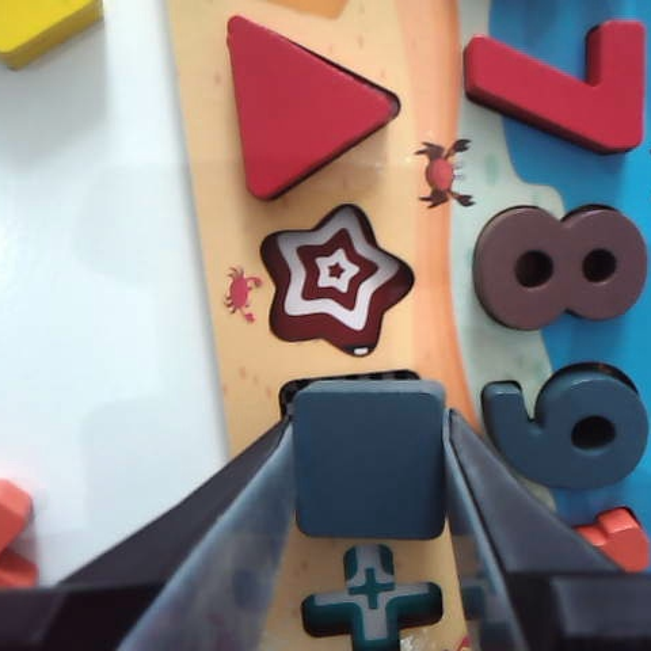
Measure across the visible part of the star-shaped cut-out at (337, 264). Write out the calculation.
True size ≈ 3.3 cm
Edge pixels: (331, 211), (347, 353)
Size in pixels = sqrt((347 - 331)^2 + (353 - 211)^2) = 143 px
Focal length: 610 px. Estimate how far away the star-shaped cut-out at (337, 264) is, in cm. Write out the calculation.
Distance = focal length * true size / size in pixels = 610 * 3.3 / 143 = 14.1 cm
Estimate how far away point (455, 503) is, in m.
0.097
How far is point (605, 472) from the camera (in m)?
0.145
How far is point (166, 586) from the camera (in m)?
0.061
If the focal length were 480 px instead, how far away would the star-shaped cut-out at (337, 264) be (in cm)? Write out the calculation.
Distance = focal length * true size / size in pixels = 480 * 3.3 / 143 = 11.1 cm
